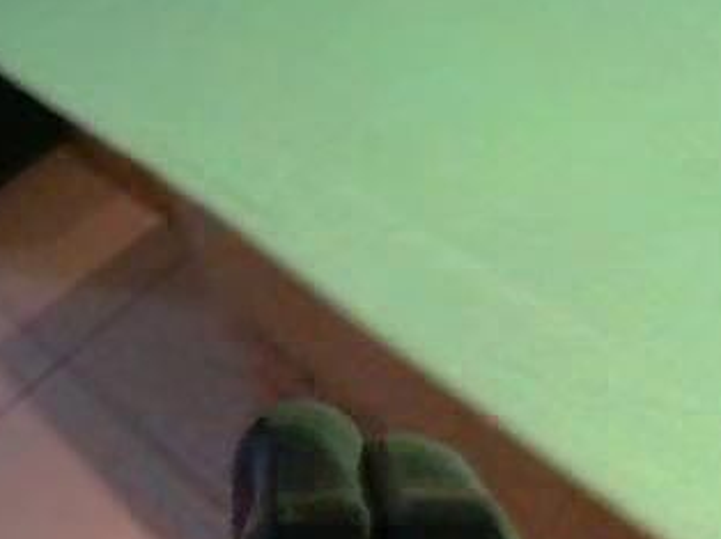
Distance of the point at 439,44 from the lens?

0.269m.

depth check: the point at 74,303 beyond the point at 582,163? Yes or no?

Yes.

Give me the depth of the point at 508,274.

0.211m.

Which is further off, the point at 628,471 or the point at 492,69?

The point at 492,69.

